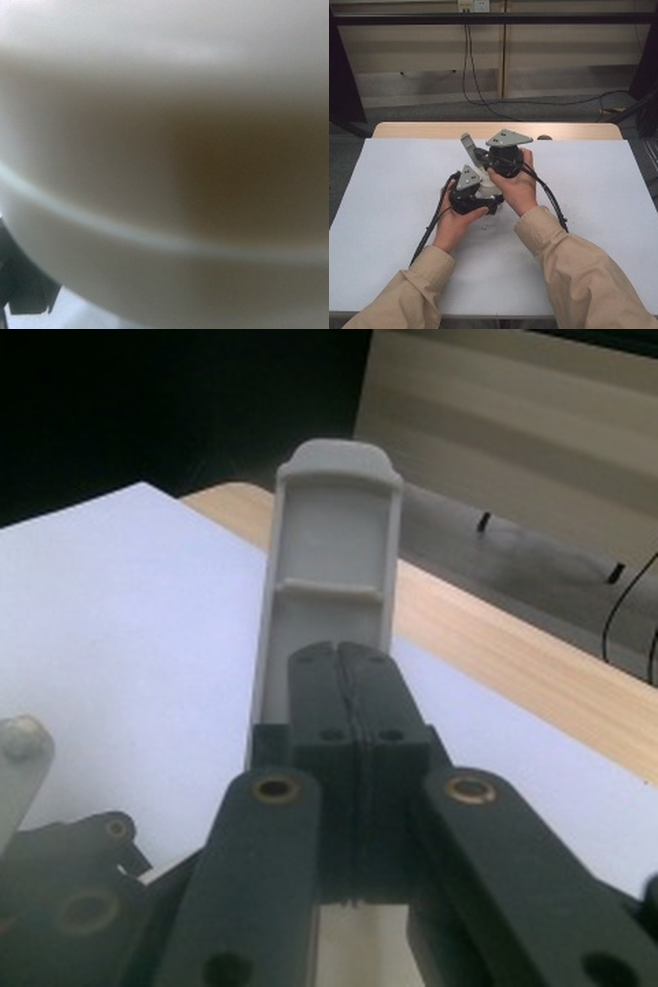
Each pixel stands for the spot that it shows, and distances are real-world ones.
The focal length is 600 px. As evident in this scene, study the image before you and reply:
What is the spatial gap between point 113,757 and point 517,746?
0.186 m

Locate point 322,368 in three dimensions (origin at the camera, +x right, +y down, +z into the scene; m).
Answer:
(-0.014, -0.529, 1.088)

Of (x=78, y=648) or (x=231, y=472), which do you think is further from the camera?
(x=231, y=472)

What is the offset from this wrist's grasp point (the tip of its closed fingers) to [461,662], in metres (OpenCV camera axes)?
(0.081, -0.004, 0.259)

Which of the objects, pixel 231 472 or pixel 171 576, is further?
pixel 231 472

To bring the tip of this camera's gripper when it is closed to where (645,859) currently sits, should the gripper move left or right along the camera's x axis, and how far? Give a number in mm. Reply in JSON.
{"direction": "right", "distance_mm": 127}

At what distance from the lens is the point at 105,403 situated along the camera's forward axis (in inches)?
29.69

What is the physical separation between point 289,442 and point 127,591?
0.841 meters

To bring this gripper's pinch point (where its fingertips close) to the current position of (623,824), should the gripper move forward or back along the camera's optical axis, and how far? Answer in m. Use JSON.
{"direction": "forward", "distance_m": 0.149}

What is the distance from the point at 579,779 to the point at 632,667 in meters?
1.259

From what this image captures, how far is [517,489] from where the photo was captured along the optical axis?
4.479 feet

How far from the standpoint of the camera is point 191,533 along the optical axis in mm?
411

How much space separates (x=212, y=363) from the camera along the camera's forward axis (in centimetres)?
86.6

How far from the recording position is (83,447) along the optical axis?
0.757m

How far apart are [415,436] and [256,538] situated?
3.637 feet

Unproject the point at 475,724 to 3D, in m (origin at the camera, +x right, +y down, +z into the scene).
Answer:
(0.071, 0.033, 0.297)

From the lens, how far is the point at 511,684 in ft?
1.186

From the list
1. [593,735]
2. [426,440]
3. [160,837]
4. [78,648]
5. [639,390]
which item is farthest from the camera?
[426,440]

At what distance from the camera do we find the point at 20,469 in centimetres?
70.1

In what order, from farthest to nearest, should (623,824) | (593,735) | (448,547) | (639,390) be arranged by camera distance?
(448,547), (639,390), (593,735), (623,824)

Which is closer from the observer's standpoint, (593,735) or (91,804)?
(91,804)

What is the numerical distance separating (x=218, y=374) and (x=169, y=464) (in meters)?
0.154

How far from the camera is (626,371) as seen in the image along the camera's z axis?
44.99 inches

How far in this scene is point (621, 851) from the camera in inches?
9.89

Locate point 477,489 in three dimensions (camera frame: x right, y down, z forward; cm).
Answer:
(34.5, -39.3, 141.8)

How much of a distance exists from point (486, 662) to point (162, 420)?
673 mm

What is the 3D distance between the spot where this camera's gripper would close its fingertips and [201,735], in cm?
17.3
